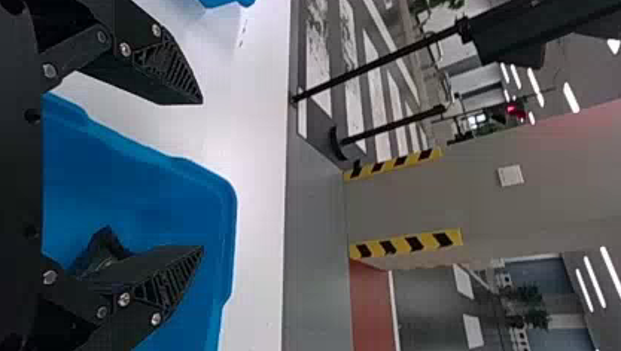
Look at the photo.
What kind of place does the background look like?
It looks like a large indoor workspace with pillars and strip lights.
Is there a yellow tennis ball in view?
No, there isn't one.
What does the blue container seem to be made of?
It seems to be made of plastic.
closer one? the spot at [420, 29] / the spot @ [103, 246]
the spot @ [103, 246]
